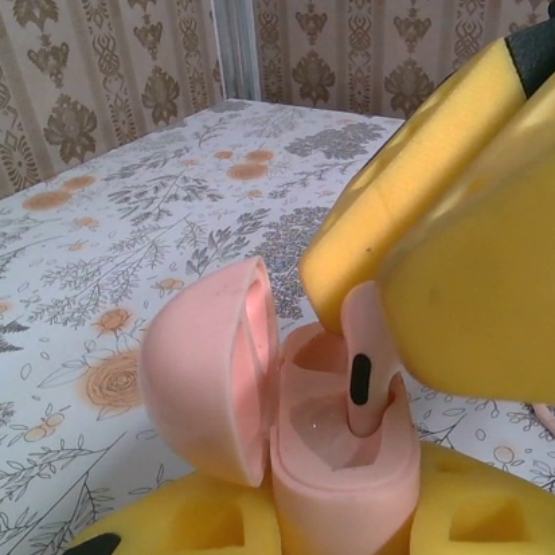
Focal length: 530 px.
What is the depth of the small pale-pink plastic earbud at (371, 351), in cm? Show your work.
Actual size ≈ 2.1 cm
Edge pixels: (367, 283), (376, 429)
Size in pixels = √((376 - 367)² + (429 - 283)²) = 146 px
Depth = focal length × actual size / size in pixels = 530 × 2.1 / 146 = 7.6 cm
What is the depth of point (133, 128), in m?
0.636
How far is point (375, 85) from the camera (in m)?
0.702
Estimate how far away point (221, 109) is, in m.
0.689
